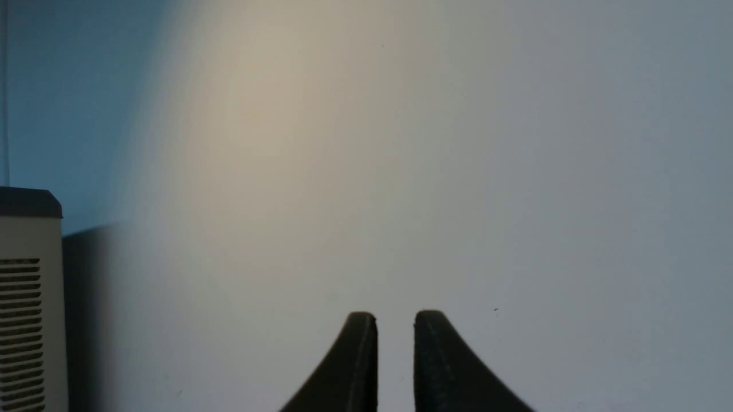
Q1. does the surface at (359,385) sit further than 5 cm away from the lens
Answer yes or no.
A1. Yes

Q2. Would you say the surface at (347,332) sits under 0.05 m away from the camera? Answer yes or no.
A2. No

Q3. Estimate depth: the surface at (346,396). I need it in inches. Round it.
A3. I'd say 3 in.

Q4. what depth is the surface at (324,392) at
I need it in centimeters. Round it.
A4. Around 8 cm.

